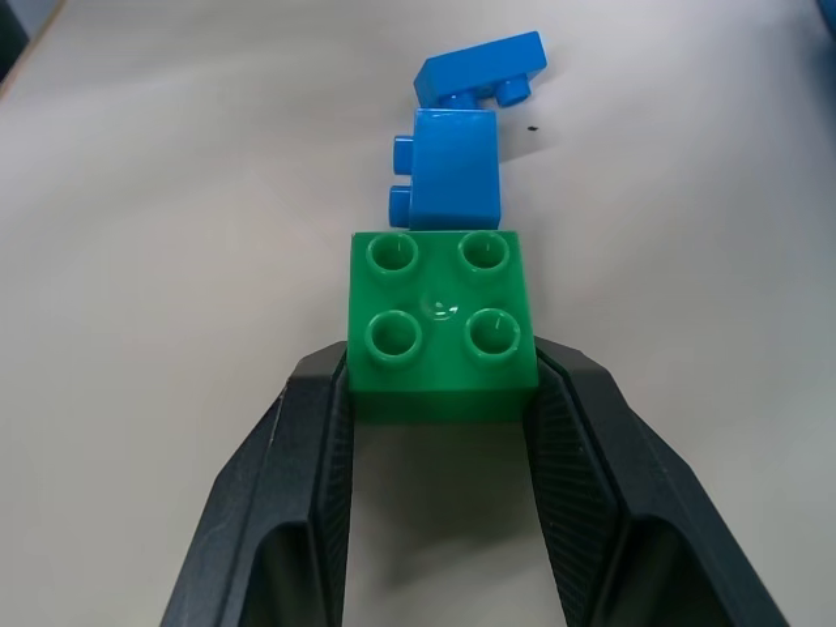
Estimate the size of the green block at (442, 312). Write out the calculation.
Actual size ≈ 3.3 cm
Opposite edges: (442, 231), (442, 421)
Apparent size = 421 - 231 = 190 px
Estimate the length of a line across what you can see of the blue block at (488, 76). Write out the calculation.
Actual size ≈ 3.4 cm
Opposite edges: (416, 95), (547, 62)
Apparent size = √((547 - 416)² + (95 - 62)²) = 135 px
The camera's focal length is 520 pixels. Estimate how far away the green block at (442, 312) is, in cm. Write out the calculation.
Distance = focal length · actual size / apparent size = 520 · 3.3 / 190 = 9.0 cm
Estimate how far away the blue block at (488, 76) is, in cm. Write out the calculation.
Distance = focal length · actual size / apparent size = 520 · 3.4 / 135 = 13.1 cm
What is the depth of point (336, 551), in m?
0.069
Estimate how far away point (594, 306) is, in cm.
10.8
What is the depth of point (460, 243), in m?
0.088
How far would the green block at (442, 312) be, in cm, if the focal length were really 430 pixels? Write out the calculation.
Distance = focal length · actual size / apparent size = 430 · 3.3 / 190 = 7.5 cm
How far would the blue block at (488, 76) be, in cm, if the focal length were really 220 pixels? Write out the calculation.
Distance = focal length · actual size / apparent size = 220 · 3.4 / 135 = 5.5 cm
